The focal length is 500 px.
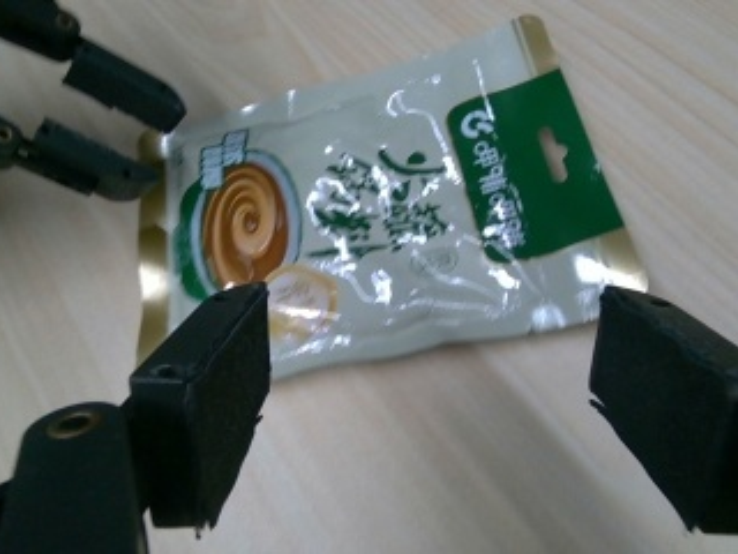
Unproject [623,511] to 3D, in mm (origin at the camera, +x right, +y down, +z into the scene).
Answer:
(80, 73, 153)

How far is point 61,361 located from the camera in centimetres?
20.9

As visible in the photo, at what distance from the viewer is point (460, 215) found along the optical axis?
0.630ft

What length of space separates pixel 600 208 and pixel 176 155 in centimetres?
17.8

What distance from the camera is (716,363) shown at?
6.9 centimetres

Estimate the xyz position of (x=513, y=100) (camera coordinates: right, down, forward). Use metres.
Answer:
(0.059, -0.072, 0.202)

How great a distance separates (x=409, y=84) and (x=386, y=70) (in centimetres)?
1.5

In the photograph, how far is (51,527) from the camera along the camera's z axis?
5.0 centimetres

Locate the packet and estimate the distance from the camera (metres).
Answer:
(390, 220), 0.191 metres

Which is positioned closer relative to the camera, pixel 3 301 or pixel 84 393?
pixel 84 393

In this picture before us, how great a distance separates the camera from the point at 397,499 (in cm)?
16.6

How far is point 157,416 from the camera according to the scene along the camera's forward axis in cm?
6.6

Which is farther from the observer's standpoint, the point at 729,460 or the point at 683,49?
the point at 683,49

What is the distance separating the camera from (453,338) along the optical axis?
0.595 feet

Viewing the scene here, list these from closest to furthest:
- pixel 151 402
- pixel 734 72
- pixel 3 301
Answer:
pixel 151 402
pixel 734 72
pixel 3 301

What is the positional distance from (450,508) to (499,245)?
0.305ft

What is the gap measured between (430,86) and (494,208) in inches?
2.70

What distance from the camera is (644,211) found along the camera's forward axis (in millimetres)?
186
